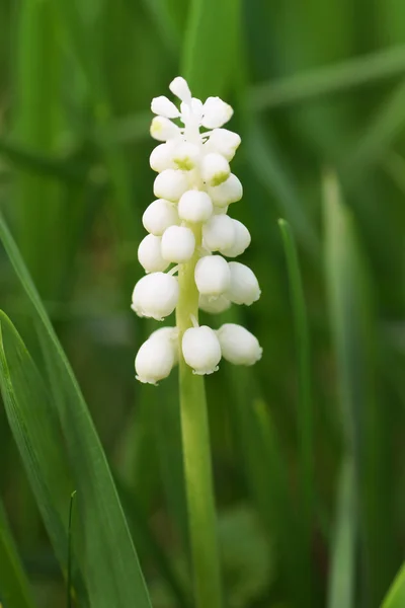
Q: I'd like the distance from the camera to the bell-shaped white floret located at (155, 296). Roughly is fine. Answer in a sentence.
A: The depth at the bell-shaped white floret located at (155, 296) is 4 in.
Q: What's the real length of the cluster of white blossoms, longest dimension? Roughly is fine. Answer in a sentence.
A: At its longest, the cluster of white blossoms measures roughly 1 in.
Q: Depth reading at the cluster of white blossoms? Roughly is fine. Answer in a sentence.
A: The estimated depth of the cluster of white blossoms from the camera is 4 in.
